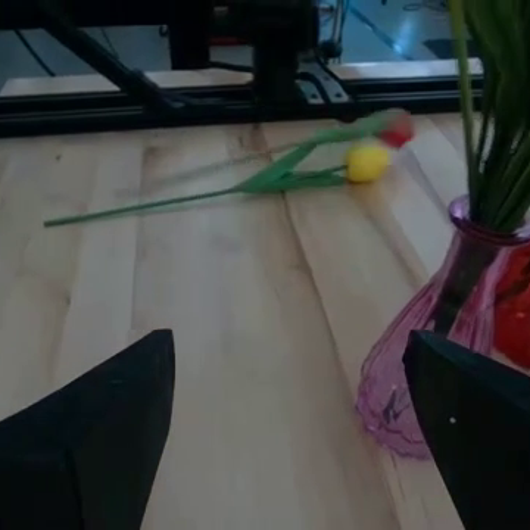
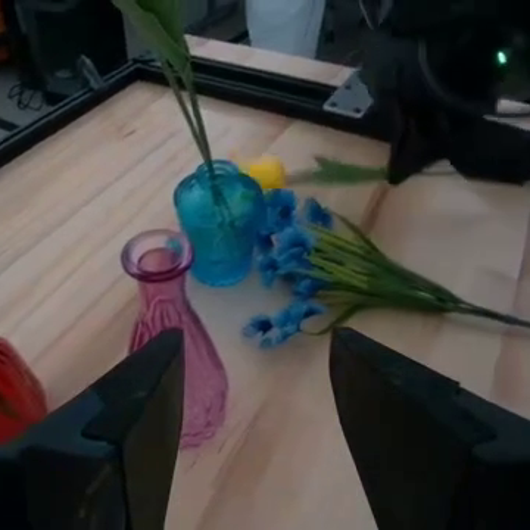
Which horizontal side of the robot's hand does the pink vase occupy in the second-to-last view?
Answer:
right
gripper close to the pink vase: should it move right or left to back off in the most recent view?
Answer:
right
